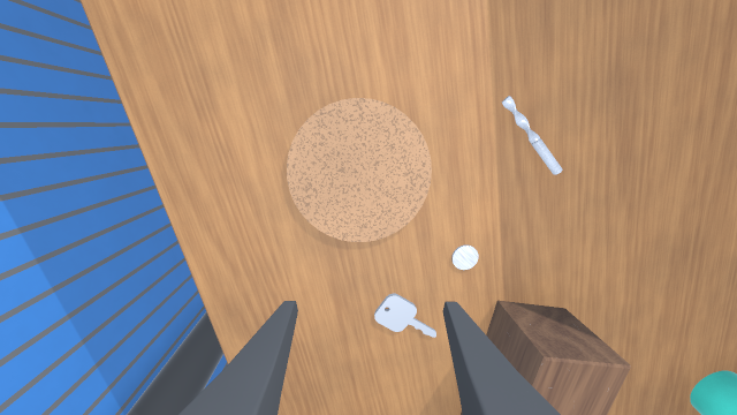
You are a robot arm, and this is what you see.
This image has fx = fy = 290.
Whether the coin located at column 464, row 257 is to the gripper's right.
yes

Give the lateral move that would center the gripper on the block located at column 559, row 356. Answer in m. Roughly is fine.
0.12 to the right

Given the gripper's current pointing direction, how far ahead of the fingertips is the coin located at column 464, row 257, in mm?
72

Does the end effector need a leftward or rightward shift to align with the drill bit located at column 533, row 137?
right

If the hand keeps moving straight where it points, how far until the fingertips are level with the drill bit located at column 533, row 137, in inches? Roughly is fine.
4

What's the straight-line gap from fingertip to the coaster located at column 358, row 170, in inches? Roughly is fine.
4

